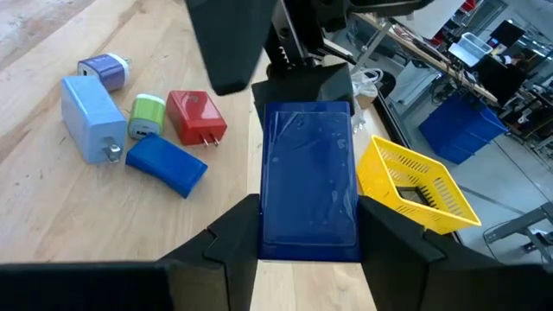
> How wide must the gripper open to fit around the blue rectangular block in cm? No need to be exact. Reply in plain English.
Probably around 3 cm.
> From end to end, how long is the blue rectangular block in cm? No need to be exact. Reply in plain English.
Looks like 6 cm.
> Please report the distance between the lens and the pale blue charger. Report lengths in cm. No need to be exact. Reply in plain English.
The camera is 21 cm from the pale blue charger.
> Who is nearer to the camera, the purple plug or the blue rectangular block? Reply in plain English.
The nearer one is the blue rectangular block.
